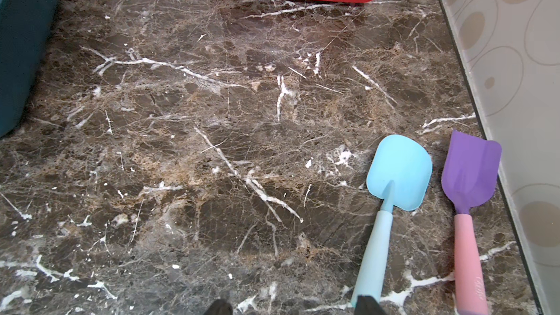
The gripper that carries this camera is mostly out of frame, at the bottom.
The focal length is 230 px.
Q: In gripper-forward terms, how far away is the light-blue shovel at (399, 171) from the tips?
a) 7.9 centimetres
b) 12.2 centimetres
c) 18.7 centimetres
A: c)
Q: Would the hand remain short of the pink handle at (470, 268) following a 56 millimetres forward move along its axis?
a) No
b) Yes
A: b)
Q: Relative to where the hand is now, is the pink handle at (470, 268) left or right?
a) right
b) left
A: a)
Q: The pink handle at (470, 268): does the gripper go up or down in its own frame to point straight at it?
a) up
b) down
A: b)
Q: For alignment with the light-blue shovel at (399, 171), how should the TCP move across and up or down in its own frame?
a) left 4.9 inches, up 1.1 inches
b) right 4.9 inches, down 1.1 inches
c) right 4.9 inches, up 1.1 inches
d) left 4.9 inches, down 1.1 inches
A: b)
